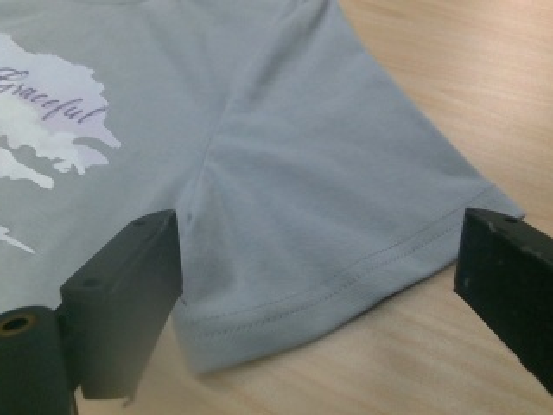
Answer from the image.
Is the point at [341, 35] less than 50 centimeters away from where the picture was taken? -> yes
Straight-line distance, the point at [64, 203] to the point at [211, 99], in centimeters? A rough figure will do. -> I'd say 9 centimeters.
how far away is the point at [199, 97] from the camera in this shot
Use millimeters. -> 205 millimeters or so.
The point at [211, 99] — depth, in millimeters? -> 203 millimeters or so.
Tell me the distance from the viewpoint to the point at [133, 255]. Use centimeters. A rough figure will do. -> The camera is 8 centimeters from the point at [133, 255].
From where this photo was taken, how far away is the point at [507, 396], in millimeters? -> Depth: 124 millimeters.
